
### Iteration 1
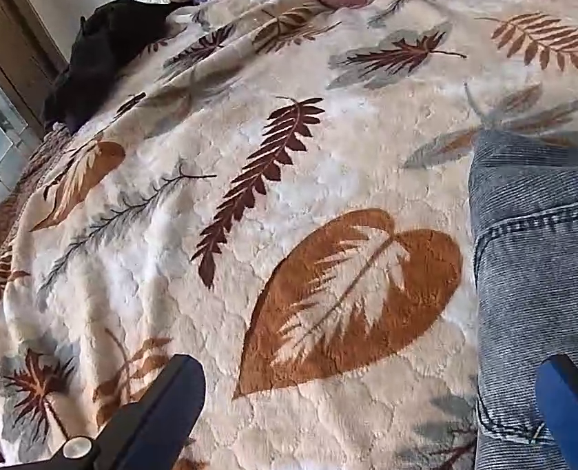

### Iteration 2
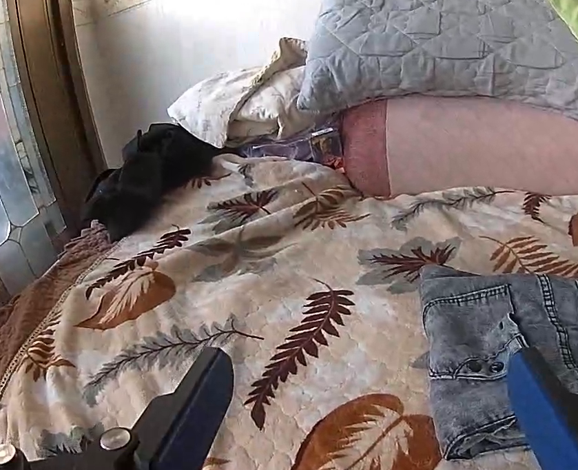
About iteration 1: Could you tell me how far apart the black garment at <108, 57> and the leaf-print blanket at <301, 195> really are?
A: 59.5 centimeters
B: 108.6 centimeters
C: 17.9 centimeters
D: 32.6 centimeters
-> A
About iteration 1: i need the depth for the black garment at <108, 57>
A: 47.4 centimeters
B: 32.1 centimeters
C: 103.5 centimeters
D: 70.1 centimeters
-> D
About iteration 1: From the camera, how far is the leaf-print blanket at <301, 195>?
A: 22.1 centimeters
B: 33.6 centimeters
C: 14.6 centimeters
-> B
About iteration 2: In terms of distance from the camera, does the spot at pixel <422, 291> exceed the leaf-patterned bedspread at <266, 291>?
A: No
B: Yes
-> A
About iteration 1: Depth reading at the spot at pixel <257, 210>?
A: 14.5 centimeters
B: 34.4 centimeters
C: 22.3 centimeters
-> B
